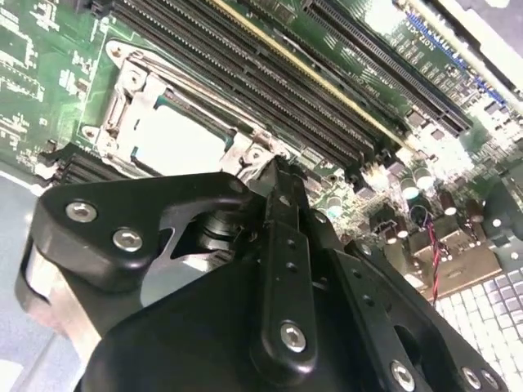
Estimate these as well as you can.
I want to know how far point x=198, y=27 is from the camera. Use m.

0.134 meters

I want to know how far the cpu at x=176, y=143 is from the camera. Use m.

0.170 meters

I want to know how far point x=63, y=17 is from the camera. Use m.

0.142 meters

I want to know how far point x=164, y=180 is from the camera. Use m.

0.095 meters

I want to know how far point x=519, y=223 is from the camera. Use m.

0.157 meters

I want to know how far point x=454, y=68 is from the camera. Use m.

0.134 meters

